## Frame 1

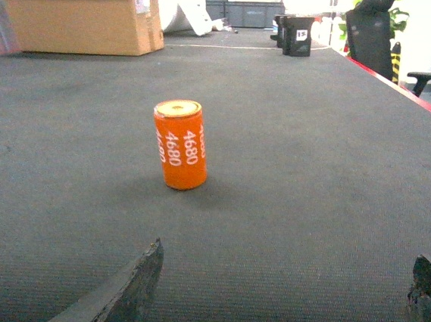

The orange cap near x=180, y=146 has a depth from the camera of 29.3 centimetres.
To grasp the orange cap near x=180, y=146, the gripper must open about 4.5 centimetres.
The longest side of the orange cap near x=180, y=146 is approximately 9.1 centimetres.
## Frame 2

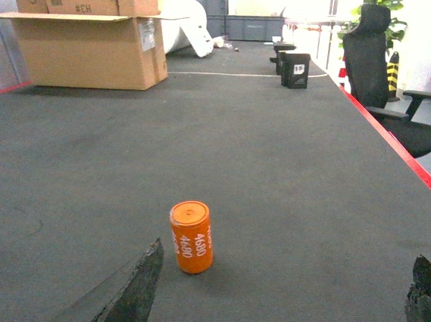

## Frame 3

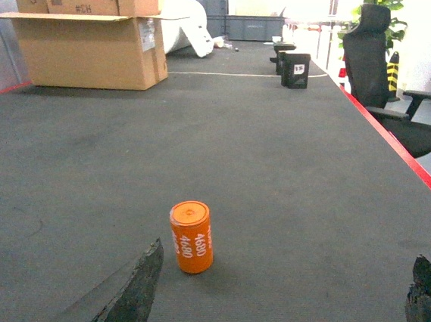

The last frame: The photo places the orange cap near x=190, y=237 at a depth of 34.2 centimetres.
